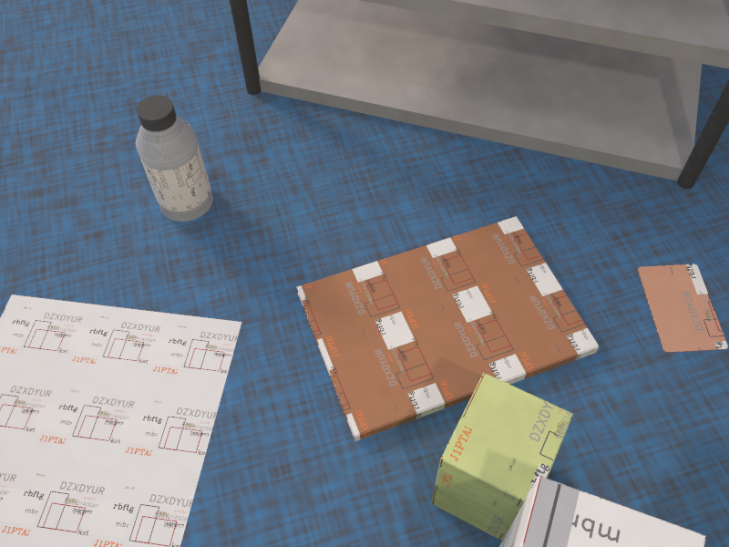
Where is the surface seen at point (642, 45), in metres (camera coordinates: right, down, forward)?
(0.231, -0.189, 0.602)

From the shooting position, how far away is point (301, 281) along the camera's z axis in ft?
2.13

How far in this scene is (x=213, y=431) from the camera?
571 mm

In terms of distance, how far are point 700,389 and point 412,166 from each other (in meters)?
0.33

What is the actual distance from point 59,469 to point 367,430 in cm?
23.7

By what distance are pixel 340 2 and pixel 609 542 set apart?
0.68 metres

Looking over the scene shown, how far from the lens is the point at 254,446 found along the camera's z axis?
0.56 m

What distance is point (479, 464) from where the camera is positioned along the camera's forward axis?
1.493 feet

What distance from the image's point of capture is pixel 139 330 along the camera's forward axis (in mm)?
623

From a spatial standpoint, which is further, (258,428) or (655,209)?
(655,209)

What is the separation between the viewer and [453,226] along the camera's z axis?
26.79 inches

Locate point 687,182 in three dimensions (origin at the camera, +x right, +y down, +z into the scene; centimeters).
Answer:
(30.9, -8.7, 69.5)

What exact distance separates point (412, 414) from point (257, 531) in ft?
0.47

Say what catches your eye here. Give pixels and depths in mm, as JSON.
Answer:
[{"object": "bottle", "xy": [172, 160], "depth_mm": 622}, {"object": "book", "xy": [441, 325], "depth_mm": 609}]

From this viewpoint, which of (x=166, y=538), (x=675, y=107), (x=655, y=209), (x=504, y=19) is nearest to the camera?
(x=166, y=538)

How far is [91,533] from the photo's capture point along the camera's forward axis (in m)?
0.53

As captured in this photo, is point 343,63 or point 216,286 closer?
point 216,286

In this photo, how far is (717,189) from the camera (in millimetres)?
701
